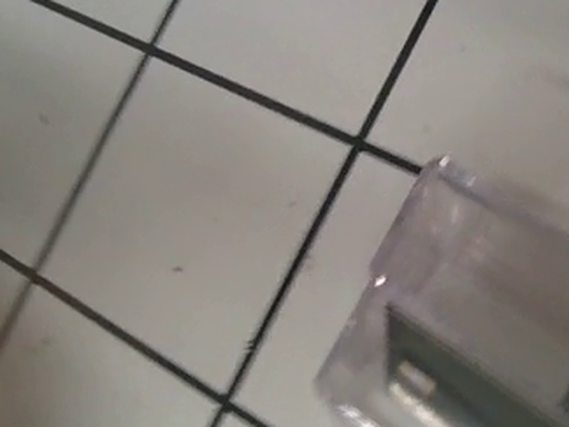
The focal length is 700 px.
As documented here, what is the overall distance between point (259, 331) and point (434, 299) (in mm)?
63

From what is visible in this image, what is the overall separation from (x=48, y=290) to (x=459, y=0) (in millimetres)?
189

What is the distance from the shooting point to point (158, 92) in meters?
0.281

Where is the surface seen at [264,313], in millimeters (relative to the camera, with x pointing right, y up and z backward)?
(-6, -35, -241)

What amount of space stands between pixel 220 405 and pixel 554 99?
0.151 metres

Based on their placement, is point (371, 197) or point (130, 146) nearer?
point (371, 197)

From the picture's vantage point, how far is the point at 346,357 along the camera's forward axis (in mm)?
224

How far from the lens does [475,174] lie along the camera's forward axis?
0.219 m

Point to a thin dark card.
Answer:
(489,417)

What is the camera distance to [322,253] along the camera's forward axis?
236 millimetres

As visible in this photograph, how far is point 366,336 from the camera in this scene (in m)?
0.223

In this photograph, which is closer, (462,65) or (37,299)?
(462,65)

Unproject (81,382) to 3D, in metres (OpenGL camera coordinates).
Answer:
(-0.074, -0.063, -0.268)

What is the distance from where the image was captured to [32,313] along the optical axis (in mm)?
284

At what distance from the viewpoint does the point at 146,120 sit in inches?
11.06

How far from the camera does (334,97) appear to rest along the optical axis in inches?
9.74

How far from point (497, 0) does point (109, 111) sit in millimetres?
155

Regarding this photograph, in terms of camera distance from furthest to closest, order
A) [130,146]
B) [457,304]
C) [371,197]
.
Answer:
[130,146], [371,197], [457,304]
